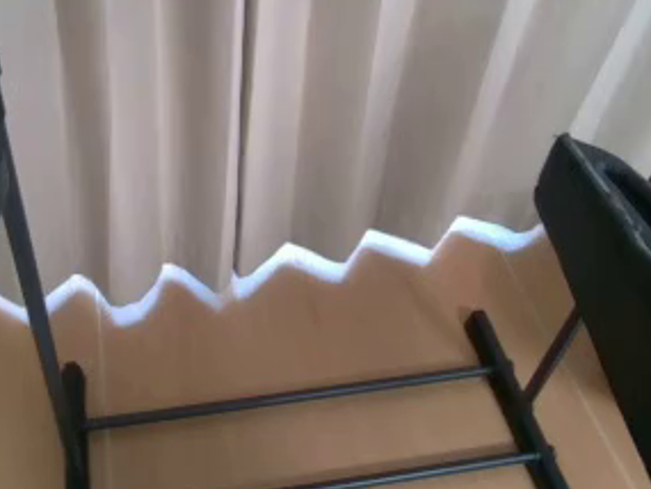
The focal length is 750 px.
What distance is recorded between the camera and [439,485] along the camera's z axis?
4.204ft

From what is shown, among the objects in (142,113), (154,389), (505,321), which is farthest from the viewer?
(505,321)

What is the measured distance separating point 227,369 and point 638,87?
893 mm

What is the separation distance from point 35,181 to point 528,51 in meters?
0.85

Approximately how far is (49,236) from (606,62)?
0.99 m

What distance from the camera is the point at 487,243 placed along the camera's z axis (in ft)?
5.42

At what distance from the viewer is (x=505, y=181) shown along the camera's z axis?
153.5 cm

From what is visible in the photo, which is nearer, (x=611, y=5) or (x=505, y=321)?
(x=611, y=5)

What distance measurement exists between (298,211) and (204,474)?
0.51 meters

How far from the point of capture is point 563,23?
126.1 cm

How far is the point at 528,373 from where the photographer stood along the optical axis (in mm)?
1450

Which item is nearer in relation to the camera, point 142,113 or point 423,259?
point 142,113

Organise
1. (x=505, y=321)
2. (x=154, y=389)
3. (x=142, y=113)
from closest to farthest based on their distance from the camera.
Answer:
1. (x=142, y=113)
2. (x=154, y=389)
3. (x=505, y=321)

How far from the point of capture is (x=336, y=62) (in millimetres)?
1168

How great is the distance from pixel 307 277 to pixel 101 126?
0.59 metres

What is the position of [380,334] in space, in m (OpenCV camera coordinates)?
(0.096, 0.169, 1.465)

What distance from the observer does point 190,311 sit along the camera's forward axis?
144.0cm

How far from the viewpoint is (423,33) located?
1.21 meters

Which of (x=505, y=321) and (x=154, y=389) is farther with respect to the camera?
(x=505, y=321)

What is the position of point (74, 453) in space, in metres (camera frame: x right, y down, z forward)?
(-0.383, 0.317, 1.108)

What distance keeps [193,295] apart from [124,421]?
30.0 centimetres

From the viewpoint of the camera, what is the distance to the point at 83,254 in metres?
1.33

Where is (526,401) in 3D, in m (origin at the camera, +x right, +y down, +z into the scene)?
(0.331, 0.262, 1.343)
